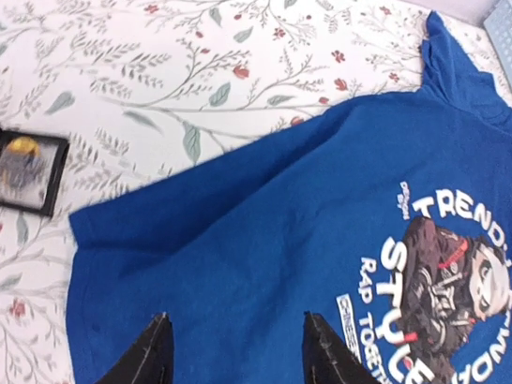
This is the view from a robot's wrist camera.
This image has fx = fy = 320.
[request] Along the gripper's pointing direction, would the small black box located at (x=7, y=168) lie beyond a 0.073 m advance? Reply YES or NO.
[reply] YES.
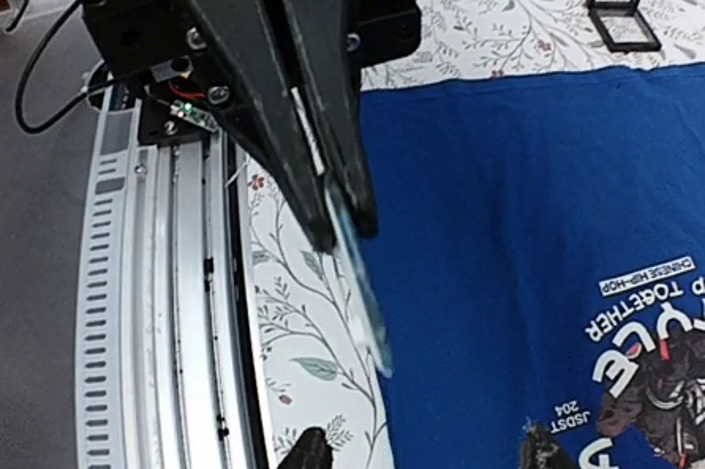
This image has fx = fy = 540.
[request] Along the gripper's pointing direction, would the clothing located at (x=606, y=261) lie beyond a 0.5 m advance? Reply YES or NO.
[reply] NO.
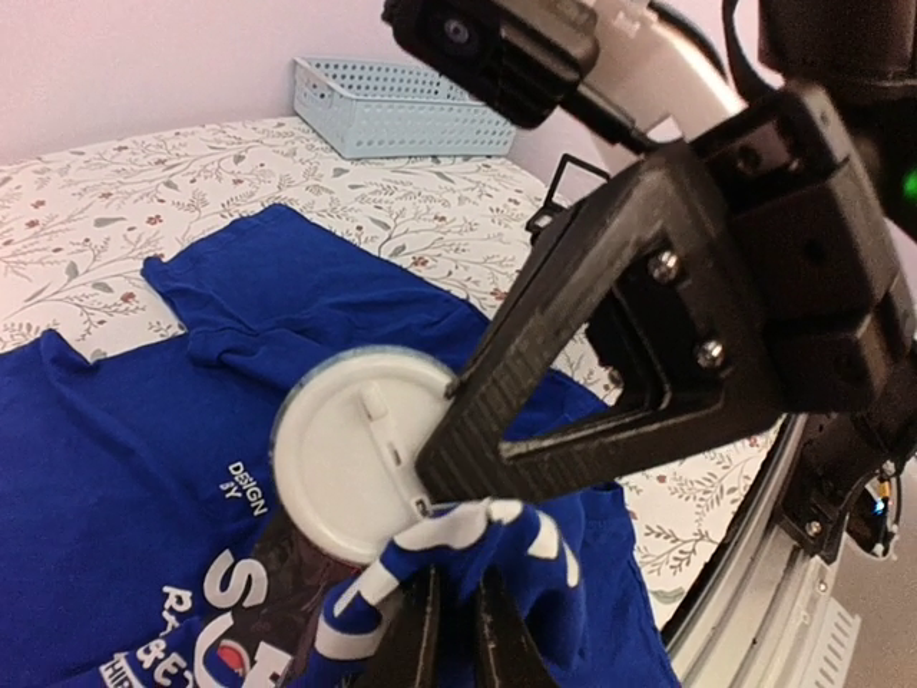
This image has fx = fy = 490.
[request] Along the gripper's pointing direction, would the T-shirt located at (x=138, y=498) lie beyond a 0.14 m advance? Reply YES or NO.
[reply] NO.
